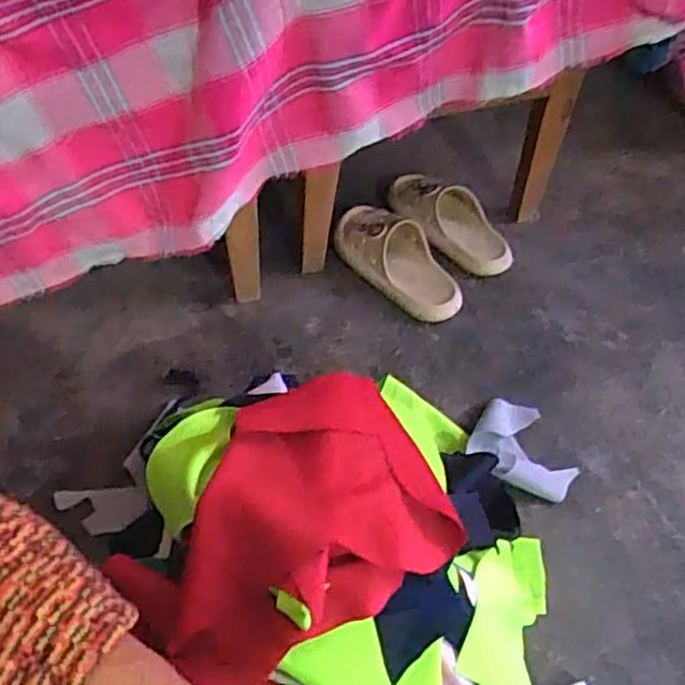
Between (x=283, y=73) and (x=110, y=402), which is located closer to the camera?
(x=283, y=73)

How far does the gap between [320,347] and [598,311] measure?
38.4 centimetres

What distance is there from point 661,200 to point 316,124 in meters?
0.73

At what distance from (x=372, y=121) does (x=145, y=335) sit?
1.298 feet

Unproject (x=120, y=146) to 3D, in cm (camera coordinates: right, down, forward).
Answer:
(-21.3, -18.8, 70.1)

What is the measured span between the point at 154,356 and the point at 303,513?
425mm

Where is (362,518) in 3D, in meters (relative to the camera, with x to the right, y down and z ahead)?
(0.014, 0.127, 0.526)

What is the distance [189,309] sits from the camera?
3.128ft

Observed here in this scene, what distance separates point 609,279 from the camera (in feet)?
3.39

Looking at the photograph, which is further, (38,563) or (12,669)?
(38,563)

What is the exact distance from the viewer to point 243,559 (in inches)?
19.98

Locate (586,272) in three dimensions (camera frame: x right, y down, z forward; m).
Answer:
(0.349, -0.100, 1.042)

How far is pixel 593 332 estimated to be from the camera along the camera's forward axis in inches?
38.11

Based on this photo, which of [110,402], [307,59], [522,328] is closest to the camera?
[307,59]

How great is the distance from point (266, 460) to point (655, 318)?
0.65 meters

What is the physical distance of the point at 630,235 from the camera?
1.12 m

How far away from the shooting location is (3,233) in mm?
718

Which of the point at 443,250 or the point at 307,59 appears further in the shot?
the point at 443,250

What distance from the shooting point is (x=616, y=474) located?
82.4 centimetres

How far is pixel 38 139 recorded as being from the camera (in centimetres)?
67.3

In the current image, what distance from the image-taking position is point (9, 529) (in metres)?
0.22

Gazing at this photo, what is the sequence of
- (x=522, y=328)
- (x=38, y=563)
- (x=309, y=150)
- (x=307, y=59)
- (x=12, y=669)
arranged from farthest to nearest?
(x=522, y=328), (x=309, y=150), (x=307, y=59), (x=38, y=563), (x=12, y=669)

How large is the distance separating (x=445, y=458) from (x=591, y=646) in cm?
22.7
